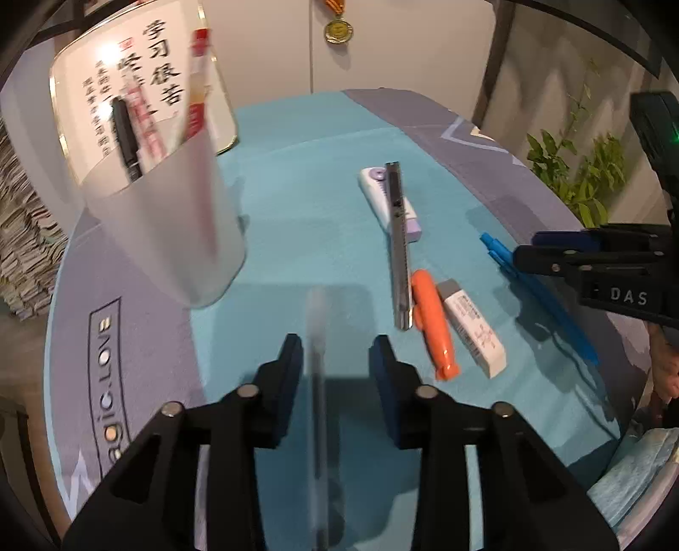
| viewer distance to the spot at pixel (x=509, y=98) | 550 mm |
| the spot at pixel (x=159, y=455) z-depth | 45 mm |
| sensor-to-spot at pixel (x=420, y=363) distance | 129 mm |
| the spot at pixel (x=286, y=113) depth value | 298 mm |
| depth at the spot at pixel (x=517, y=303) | 149 mm |
